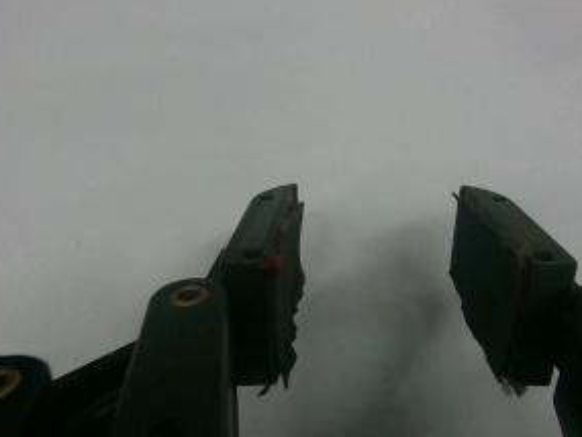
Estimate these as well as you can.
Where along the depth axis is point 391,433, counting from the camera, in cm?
About 12.1 cm
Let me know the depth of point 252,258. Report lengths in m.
About 0.081 m
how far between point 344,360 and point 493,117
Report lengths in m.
About 0.114 m
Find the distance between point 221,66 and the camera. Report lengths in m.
About 0.208 m
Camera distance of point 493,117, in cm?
About 17.3 cm
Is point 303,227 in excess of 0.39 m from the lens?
No
